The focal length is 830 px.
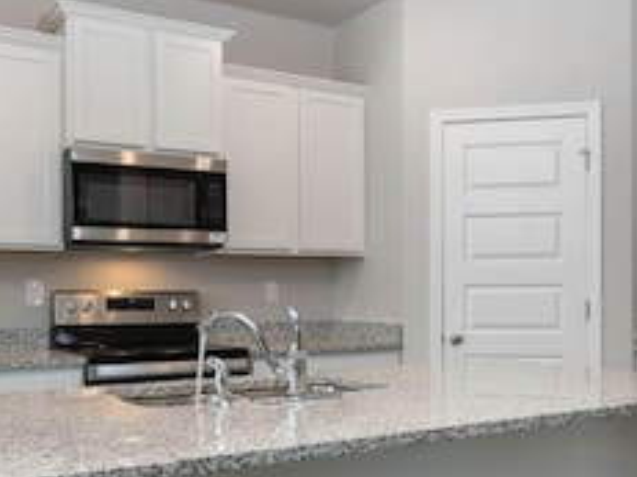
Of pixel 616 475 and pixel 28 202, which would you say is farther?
pixel 28 202

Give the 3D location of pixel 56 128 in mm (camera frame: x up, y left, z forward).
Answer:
(473, 1145, 3619)

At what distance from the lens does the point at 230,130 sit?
4.17m

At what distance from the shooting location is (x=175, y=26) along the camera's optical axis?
12.6 ft

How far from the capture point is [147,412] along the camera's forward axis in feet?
5.89

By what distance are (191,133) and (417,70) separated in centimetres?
128

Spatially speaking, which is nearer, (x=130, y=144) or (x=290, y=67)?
(x=130, y=144)

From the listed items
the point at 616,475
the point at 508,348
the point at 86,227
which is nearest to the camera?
the point at 616,475

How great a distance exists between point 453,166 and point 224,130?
118 centimetres

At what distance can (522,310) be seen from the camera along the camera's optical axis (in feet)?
13.8

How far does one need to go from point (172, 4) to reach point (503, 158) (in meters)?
1.87

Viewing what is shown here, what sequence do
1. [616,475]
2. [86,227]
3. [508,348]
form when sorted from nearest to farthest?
[616,475]
[86,227]
[508,348]

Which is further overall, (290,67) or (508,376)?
(290,67)

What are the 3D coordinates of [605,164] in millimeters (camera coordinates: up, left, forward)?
(354, -1404, 4135)

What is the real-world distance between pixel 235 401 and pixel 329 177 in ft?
8.50

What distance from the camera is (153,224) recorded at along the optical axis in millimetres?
3723

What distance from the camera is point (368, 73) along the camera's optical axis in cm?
465

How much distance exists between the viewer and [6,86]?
352 centimetres

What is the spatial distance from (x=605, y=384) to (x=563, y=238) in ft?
6.77

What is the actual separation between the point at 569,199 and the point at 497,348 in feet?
2.70

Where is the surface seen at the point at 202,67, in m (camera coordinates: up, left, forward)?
(0.79, 0.54, 3.92)

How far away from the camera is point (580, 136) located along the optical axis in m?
4.17

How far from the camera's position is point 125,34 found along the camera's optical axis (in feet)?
12.2
